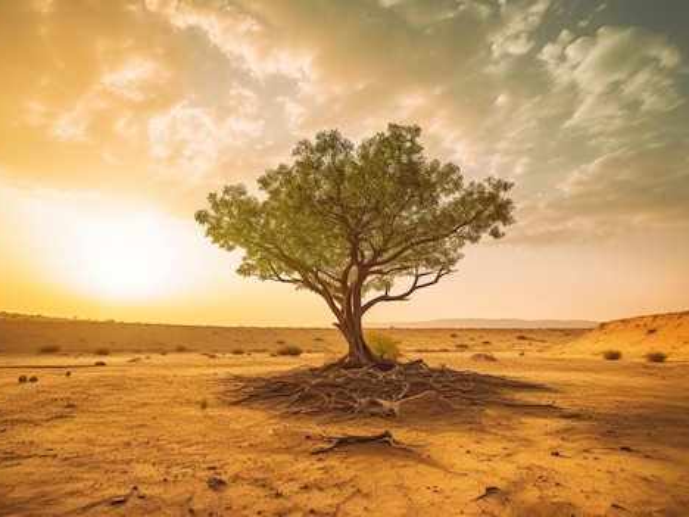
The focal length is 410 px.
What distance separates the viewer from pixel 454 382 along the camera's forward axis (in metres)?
13.0

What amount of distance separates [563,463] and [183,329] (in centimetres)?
5707

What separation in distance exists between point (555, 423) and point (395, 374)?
17.8ft

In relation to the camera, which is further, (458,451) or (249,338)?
(249,338)

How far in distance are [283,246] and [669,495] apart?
42.3ft

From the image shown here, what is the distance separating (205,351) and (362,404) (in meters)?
35.0

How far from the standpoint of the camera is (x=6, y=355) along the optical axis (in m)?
30.5

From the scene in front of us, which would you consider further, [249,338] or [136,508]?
[249,338]

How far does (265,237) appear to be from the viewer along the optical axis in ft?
49.3

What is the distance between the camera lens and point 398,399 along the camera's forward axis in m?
10.5

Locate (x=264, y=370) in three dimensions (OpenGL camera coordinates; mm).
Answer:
(-3655, -5168, -19261)

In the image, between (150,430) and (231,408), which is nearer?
(150,430)

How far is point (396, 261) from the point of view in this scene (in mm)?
16793

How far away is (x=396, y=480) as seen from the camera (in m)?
5.19

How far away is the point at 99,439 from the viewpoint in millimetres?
7578

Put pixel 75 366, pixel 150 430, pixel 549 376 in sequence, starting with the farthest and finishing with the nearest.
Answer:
pixel 75 366 → pixel 549 376 → pixel 150 430

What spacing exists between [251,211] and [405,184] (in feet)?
18.7

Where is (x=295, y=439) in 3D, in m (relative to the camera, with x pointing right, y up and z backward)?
(-0.87, -3.25, -7.45)

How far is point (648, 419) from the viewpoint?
27.7ft

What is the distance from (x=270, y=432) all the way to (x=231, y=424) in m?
1.20

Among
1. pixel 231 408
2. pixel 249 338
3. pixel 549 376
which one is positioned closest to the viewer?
pixel 231 408

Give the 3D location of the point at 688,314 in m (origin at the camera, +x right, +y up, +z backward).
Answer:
(27.12, -4.40, -30.48)

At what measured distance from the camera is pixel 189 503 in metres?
4.77
